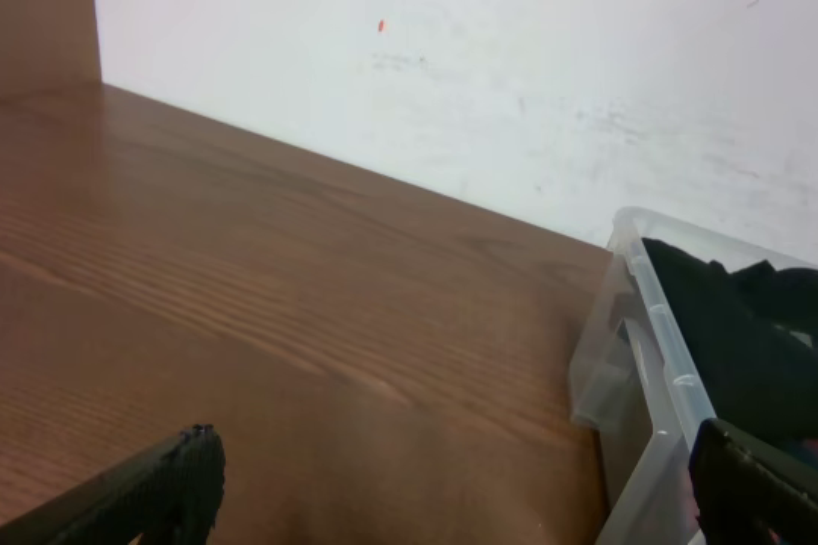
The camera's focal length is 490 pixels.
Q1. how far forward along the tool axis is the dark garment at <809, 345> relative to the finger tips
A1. 5.9 inches

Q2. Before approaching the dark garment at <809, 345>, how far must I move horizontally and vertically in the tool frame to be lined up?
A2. right 7.7 inches / down 3.1 inches

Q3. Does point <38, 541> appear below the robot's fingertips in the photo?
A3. yes

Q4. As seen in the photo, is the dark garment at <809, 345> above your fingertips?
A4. yes

